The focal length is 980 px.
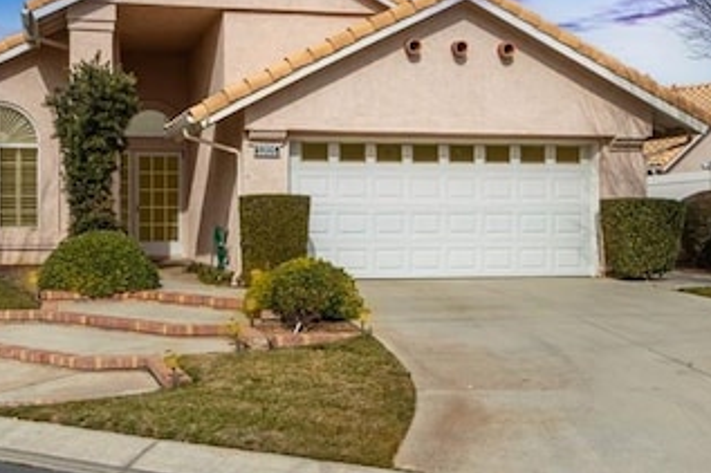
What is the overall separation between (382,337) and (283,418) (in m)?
2.95

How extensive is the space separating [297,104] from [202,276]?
314cm

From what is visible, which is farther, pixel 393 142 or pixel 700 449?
pixel 393 142

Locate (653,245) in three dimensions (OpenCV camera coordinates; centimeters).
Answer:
(454, 12, 1577)

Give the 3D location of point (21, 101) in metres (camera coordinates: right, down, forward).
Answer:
(-6.46, -2.60, 18.26)

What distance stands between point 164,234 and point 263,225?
628 centimetres

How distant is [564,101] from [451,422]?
30.6 feet

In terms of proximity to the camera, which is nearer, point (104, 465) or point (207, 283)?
point (104, 465)

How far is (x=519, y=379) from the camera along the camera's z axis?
9001 millimetres

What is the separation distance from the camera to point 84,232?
617 inches

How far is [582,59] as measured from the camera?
1577 cm

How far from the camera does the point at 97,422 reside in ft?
25.7

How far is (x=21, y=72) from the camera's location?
18239 millimetres

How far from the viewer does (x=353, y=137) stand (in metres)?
15.2

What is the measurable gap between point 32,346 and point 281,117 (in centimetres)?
566

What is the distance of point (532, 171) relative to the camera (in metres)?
16.1

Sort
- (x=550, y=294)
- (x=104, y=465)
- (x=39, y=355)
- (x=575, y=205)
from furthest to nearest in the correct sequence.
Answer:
(x=575, y=205)
(x=550, y=294)
(x=39, y=355)
(x=104, y=465)

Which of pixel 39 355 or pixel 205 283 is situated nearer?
pixel 39 355

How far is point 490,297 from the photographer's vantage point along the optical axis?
44.3 feet

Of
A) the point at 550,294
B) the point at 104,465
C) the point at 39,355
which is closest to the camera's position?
the point at 104,465

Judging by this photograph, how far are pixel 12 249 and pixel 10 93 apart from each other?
3.04 m

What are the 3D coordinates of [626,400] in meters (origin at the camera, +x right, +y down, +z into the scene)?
(2.20, 1.34, 8.42)

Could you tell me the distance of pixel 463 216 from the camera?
1573cm
